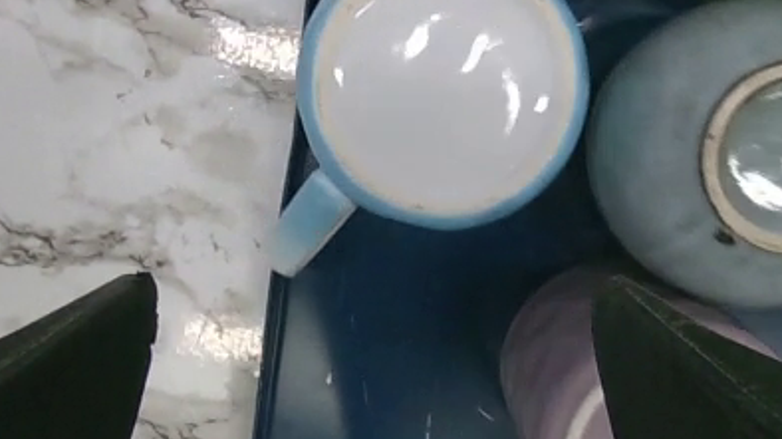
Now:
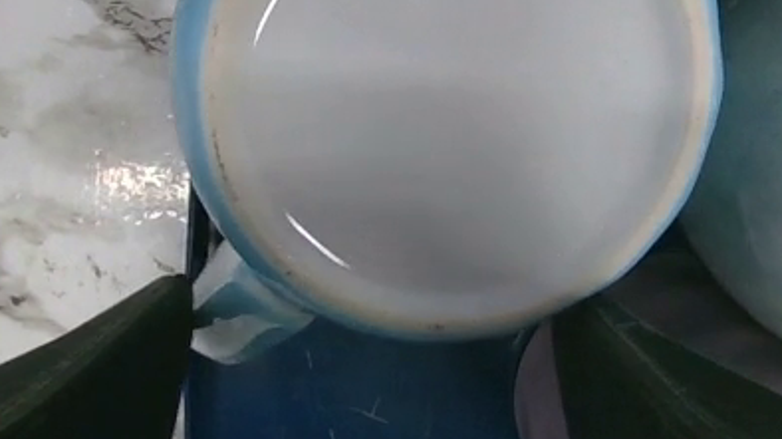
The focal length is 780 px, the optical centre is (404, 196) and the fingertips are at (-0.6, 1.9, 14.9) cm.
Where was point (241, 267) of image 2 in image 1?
[320, 175]
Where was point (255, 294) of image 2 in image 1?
[323, 186]
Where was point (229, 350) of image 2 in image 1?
[298, 258]
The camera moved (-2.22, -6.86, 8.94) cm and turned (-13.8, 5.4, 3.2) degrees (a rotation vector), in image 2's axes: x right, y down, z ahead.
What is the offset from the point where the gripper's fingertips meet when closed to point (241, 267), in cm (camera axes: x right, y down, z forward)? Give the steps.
Same point in image 1: (320, 175)
Lens distortion: small
Without the rotation = (320, 175) rotated by (13.8, -5.4, -3.2) degrees = (233, -13)
Disparity in y = -13 − 267 = -280 px
Pixels from centre = -13 − 196 = -209 px
Depth = (focal length × move down − pixels from centre × move ahead) / disparity = (780 × (-6.86) − (-209) × 8.94) / (-280) = (-5350.8 − (-1868.46)) / (-280) = -3482.34 / (-280) = 12.4 cm
Right of the camera = (x − centre x) × depth / focal length = (241 − 404) × 12.4 / 780 = -2.6 cm
Down from the camera = (y − centre y) × depth / focal length = (267 − 196) × 12.4 / 780 = 1.1 cm
From the fingertips = (right, down, depth) − fingertips = (-2.6, 1.1, 12.4) − (-0.6, 1.9, 14.9) = (-2.0, -0.8, -2.5) cm
Between the fingers? no
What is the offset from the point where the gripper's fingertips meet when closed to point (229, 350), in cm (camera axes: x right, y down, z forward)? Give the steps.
Same point in image 1: (298, 258)
Lens distortion: small
Without the rotation = (298, 258) rotated by (13.8, -5.4, -3.2) degrees = (219, 76)
Disparity in y = 76 − 350 = -274 px
Pixels from centre = 76 − 196 = -120 px
Depth = (focal length × move down − pixels from centre × move ahead) / disparity = (780 × (-6.86) − (-120) × 8.94) / (-274) = (-5350.8 − (-1072.8)) / (-274) = -4278 / (-274) = 15.6 cm
Right of the camera = (x − centre x) × depth / focal length = (229 − 404) × 15.6 / 780 = -3.5 cm
Down from the camera = (y − centre y) × depth / focal length = (350 − 196) × 15.6 / 780 = 3.1 cm
From the fingertips = (right, down, depth) − fingertips = (-3.5, 3.1, 15.6) − (-0.6, 1.9, 14.9) = (-2.9, 1.2, 0.7) cm
Between the fingers? maybe
